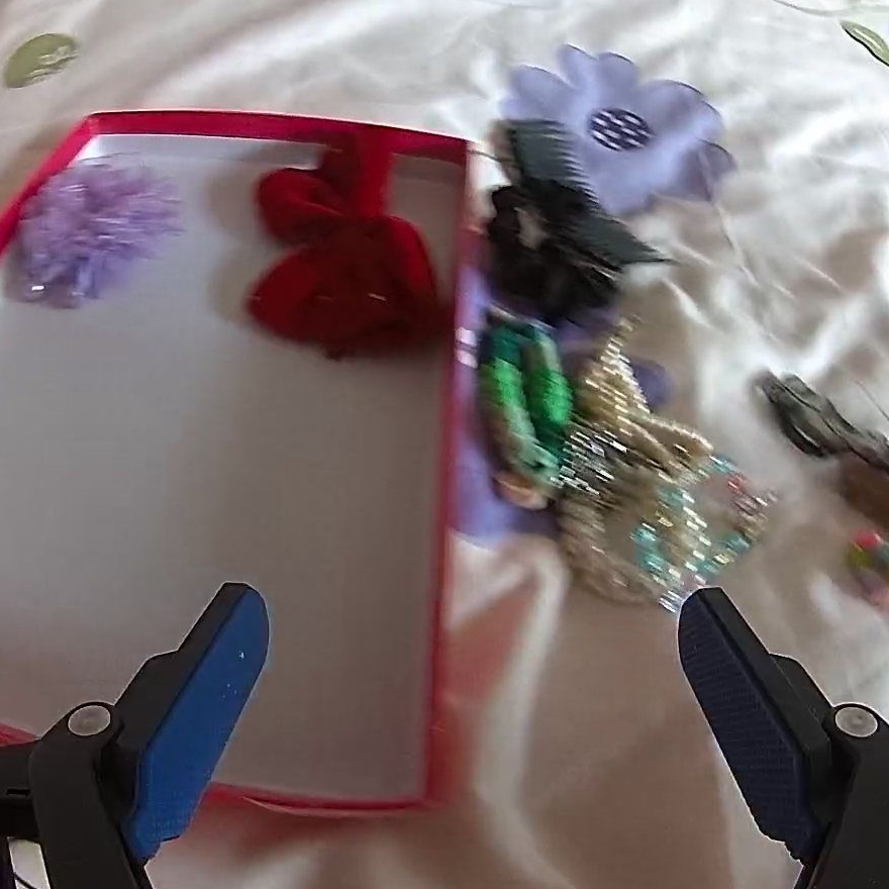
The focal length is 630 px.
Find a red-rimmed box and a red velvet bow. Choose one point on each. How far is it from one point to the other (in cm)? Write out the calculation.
Red-rimmed box: pixel (44, 505), depth ≈ 17.6 cm
Red velvet bow: pixel (359, 291), depth ≈ 23.4 cm
Difference in the image plane ≈ 12.9 cm
Depth difference = 23.4 - 17.6 = 5.8 cm
Distance = √(difference in the image plane² + depth difference²) = √(12.9² + 5.8²) = 14.1 cm
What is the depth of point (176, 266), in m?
0.244
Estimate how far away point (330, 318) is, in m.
0.231
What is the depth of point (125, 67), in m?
0.298
